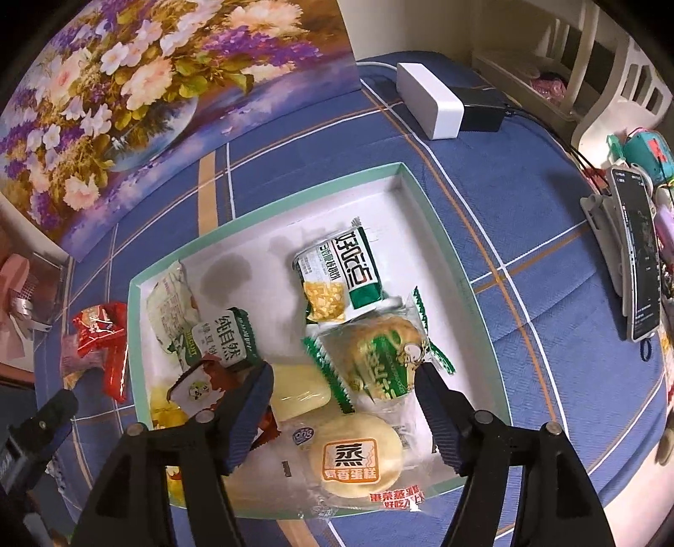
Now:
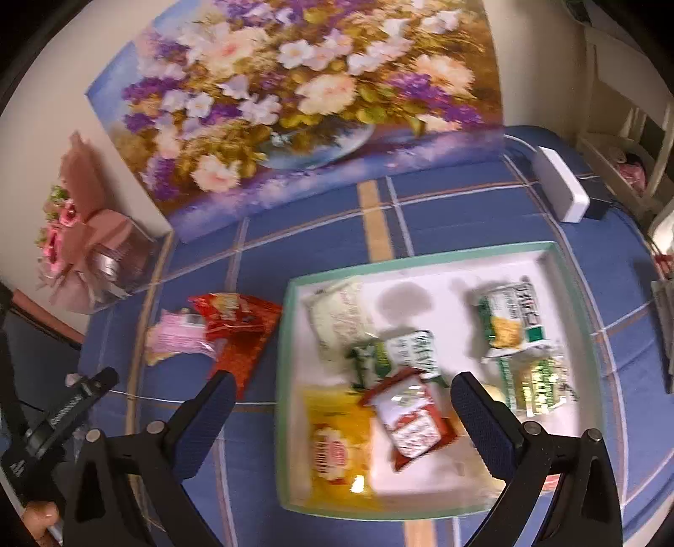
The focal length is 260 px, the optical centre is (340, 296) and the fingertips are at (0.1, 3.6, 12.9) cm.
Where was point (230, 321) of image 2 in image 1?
[96, 333]
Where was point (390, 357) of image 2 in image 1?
[198, 345]
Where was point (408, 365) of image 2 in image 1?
[211, 352]
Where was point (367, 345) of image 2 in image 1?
[181, 334]
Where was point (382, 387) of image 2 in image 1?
[179, 381]
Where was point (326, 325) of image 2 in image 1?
[157, 320]
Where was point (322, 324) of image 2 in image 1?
[153, 319]
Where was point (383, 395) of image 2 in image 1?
[179, 390]
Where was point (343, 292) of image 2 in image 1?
[165, 282]
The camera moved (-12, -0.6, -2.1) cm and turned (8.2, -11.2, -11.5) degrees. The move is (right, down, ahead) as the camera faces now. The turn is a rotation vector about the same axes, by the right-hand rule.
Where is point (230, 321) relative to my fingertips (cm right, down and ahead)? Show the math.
Match in image 1: (96, 333)
Lens distortion: too large to triangulate
Depth by eye ≈ 25.9 cm
Right of the camera ≈ -11.8 cm
Down from the camera ≈ 2.7 cm
Offset = (right, down, depth) − fingertips = (-11.8, 2.7, 25.9) − (0.1, 3.6, 12.9) = (-11.9, -0.9, 13.0) cm
Between the fingers? no
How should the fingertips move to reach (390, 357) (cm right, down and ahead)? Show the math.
Match in image 1: (198, 345)
Lens distortion: too large to triangulate
Depth by eye ≈ 20.4 cm
Right of the camera ≈ 4.0 cm
Down from the camera ≈ 5.0 cm
Offset = (right, down, depth) − fingertips = (4.0, 5.0, 20.4) − (0.1, 3.6, 12.9) = (3.9, 1.4, 7.5) cm
Between the fingers? no
